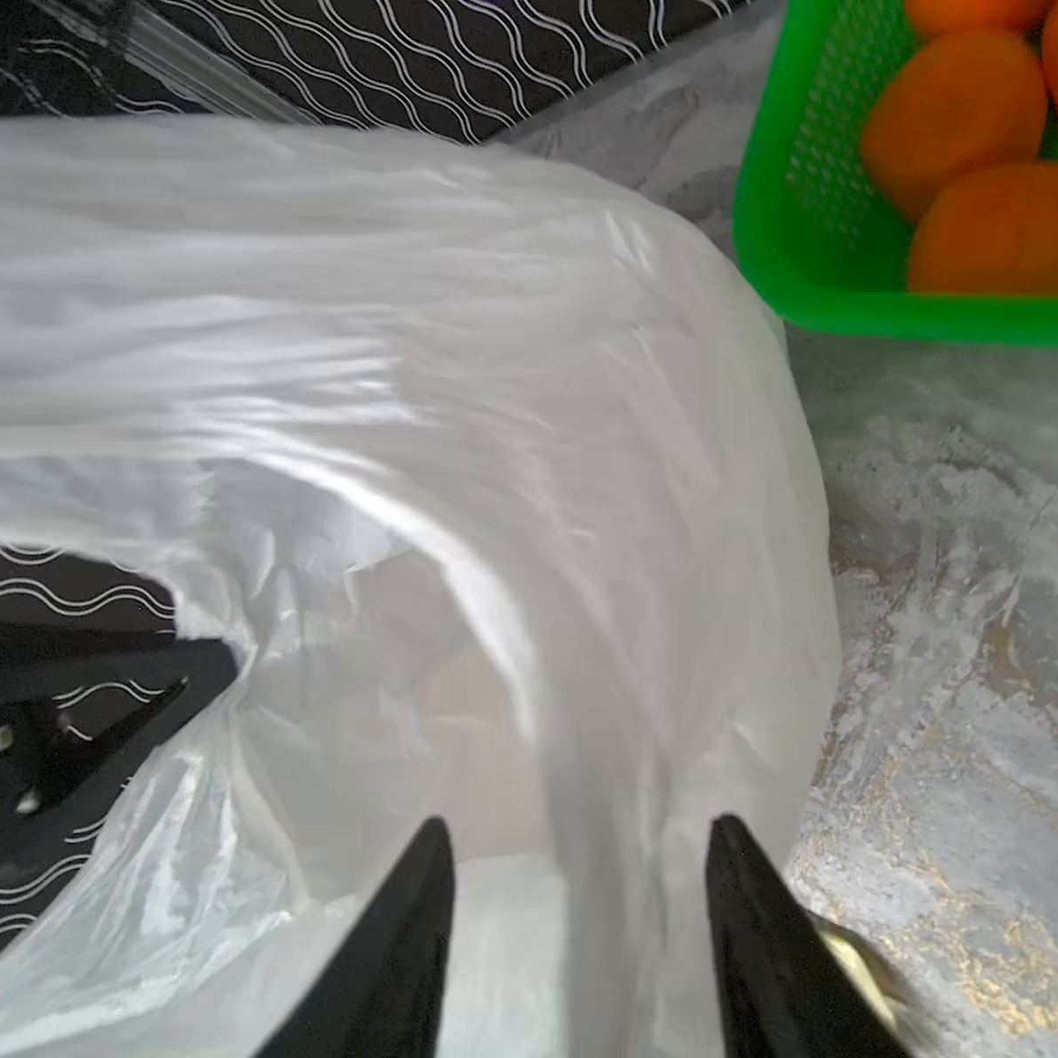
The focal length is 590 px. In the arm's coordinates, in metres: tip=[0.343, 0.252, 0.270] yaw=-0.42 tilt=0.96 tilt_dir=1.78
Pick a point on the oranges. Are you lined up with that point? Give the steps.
Oranges: at (955, 111)
Where the gripper would land if lowered straight down: (927, 747)
Offset right in the picture ≈ 0.056 m
Offset up in the picture ≈ 0.259 m
Picture right, in the arm's axes = (cos(yaw), sin(yaw)) = (cos(-0.42), sin(-0.42)) = (0.913, -0.408)
Picture up, in the arm's axes = (-sin(yaw), cos(yaw)) = (0.408, 0.913)
Move = offset right · picture right + offset up · picture up = 0.056 · (0.913, -0.408) + 0.259 · (0.408, 0.913) = (0.157, 0.214) m
New position = tip + move = (0.343, 0.252) + (0.157, 0.214) = (0.500, 0.466) m
Length of the move = √(0.157² + 0.214²) = 0.265 m
Lined up (within 0.02 m)? 0.265 ≥ 0.02, so no
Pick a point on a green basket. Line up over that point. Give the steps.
Green basket: at (955, 330)
Where the gripper would land if lowered straight down: (927, 747)
Offset right in the picture ≈ 0.046 m
Offset up in the picture ≈ 0.145 m
Picture right, in the arm's axes = (cos(yaw), sin(yaw)) = (cos(-0.42), sin(-0.42)) = (0.913, -0.408)
Picture up, in the arm's axes = (-sin(yaw), cos(yaw)) = (0.408, 0.913)
Move = offset right · picture right + offset up · picture up = 0.046 · (0.913, -0.408) + 0.145 · (0.408, 0.913) = (0.101, 0.114) m
New position = tip + move = (0.343, 0.252) + (0.101, 0.114) = (0.444, 0.366) m
Length of the move = √(0.101² + 0.114²) = 0.152 m
Already lined up (within 0.02 m)? 0.152 ≥ 0.02, so no
